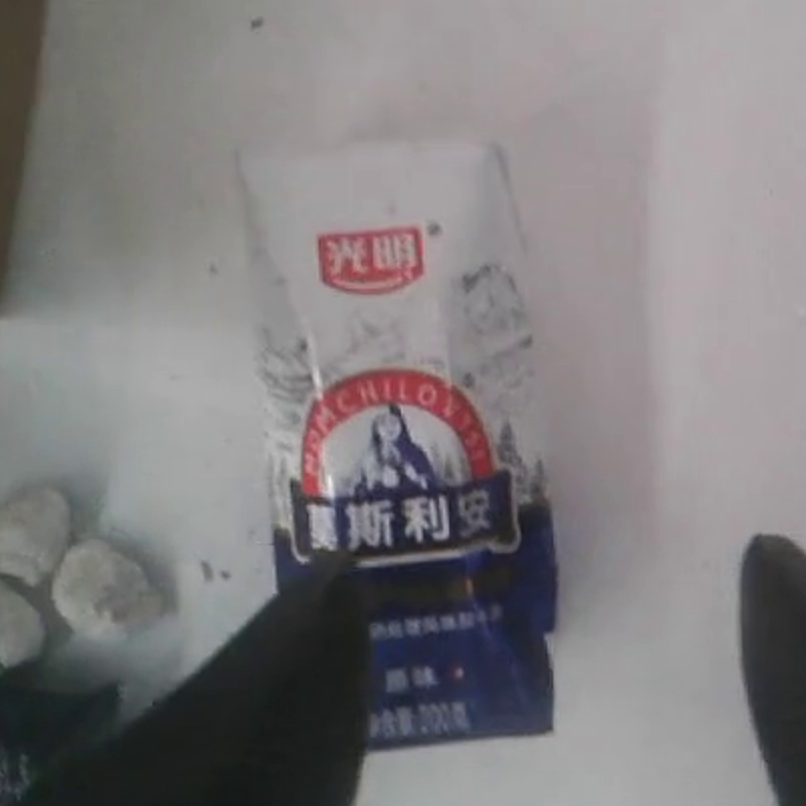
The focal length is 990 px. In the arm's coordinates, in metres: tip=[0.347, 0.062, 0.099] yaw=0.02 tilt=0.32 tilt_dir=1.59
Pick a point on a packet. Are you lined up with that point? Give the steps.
Packet: pixel (391, 321)
Spot straight below the gripper: (525, 548)
Offset right in the picture ≈ -0.023 m
Offset up in the picture ≈ 0.038 m
Picture right, in the arm's axes = (cos(yaw), sin(yaw)) = (cos(0.02), sin(0.02)) = (1.000, 0.020)
Picture up, in the arm's axes = (-sin(yaw), cos(yaw)) = (-0.020, 1.000)
Move = offset right × picture right + offset up × picture up = -0.023 × (1.000, 0.020) + 0.038 × (-0.020, 1.000) = (-0.024, 0.038) m
New position = tip + move = (0.347, 0.062) + (-0.024, 0.038) = (0.323, 0.100) m
Distance to move = √((-0.024)² + 0.038²) = 0.045 m
Lined up (within 0.02 m)? 0.045 ≥ 0.02, so no
